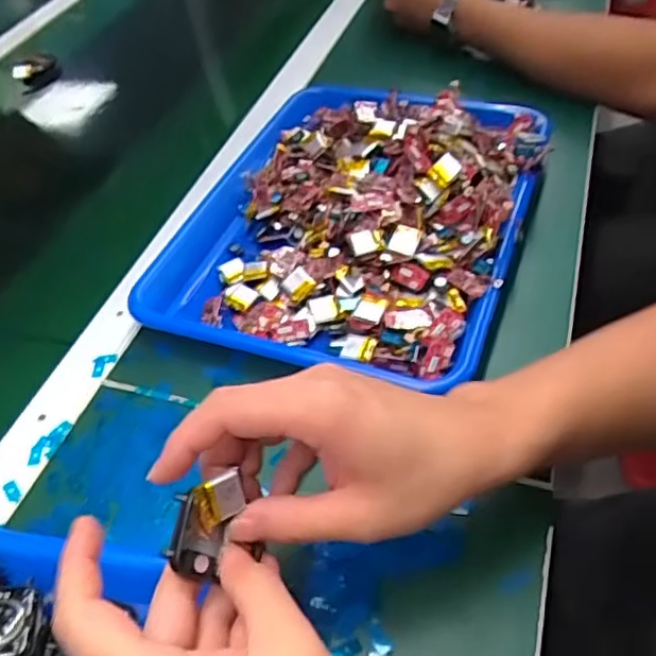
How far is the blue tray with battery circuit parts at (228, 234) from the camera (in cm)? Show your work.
Edges: (130, 294), (481, 364)
Physical span ≈ 28.9 cm
Span in pixels = sqrt((481 - 130)^2 + (364 - 294)^2) = 358 px
Focal length ≈ 650 px
Distance from the camera = focal length * physical span / span in pixels = 650 * 28.9 / 358 = 52.5 cm
